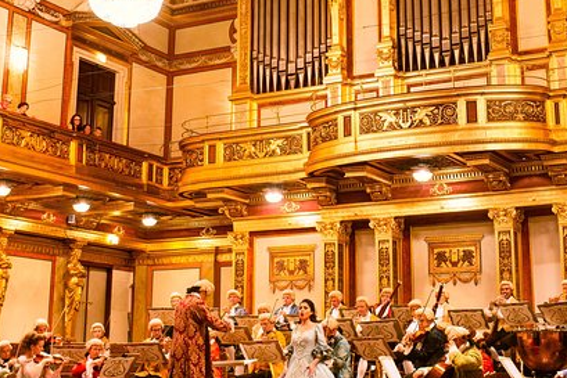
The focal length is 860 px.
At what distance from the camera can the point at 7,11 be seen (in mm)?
17929

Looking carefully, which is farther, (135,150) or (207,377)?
(135,150)

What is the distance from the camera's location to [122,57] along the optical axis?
20572mm

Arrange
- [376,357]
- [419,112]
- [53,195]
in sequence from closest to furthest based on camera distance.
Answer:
[376,357]
[419,112]
[53,195]

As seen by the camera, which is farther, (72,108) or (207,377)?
(72,108)

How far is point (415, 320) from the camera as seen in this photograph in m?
9.91

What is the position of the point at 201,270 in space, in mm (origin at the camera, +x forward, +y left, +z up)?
(20046, 1882, -1888)

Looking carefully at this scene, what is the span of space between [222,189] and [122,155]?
261 centimetres

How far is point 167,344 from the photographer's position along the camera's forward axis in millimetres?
10079

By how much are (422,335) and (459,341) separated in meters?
0.90

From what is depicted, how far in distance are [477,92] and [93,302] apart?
34.8 ft

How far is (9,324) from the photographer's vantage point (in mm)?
17629

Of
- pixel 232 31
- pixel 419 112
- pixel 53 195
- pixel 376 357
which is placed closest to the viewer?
pixel 376 357

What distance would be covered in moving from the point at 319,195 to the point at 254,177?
4.25 ft

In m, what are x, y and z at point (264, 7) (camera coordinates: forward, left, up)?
(17.52, 0.39, 3.66)

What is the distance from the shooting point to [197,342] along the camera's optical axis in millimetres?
9113

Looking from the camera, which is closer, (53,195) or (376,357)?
(376,357)

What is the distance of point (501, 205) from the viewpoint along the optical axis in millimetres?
14570

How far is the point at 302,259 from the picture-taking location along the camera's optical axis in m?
16.7

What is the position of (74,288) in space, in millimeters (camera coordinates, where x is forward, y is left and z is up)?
(18839, 4501, -2151)

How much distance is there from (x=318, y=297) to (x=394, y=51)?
4.79 metres

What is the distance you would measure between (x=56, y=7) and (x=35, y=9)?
0.63 meters

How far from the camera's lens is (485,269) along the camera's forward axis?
49.2 ft
